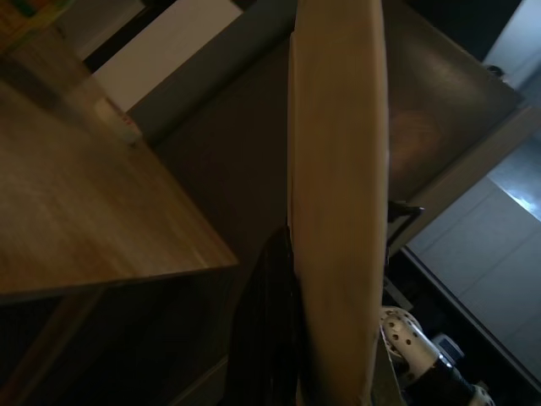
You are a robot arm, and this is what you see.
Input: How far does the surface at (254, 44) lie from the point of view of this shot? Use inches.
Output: Around 35.9 inches
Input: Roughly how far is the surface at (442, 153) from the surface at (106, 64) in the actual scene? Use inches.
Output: Around 34.3 inches
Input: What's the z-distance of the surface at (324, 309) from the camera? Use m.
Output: Around 0.063 metres
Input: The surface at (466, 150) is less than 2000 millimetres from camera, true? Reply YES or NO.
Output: YES
